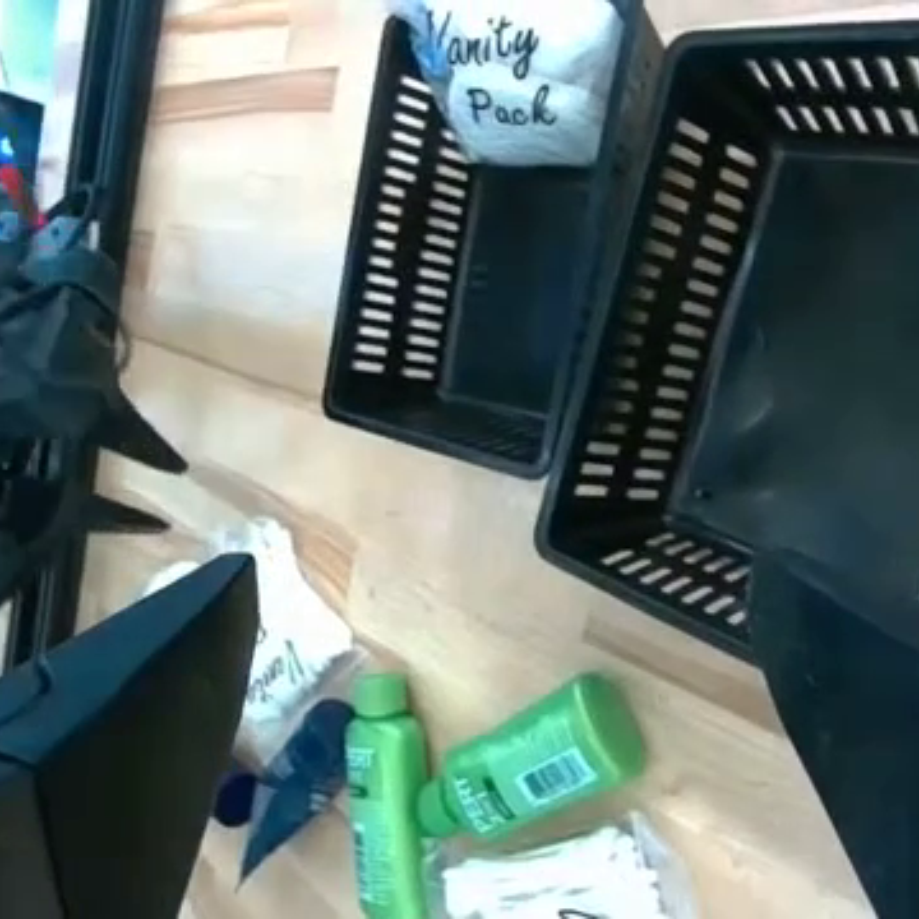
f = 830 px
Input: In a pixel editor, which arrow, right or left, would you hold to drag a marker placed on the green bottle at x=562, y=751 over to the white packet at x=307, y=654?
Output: left
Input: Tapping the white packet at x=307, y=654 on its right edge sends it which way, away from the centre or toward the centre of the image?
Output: away from the centre
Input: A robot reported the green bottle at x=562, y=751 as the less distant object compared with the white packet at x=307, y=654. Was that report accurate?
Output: yes
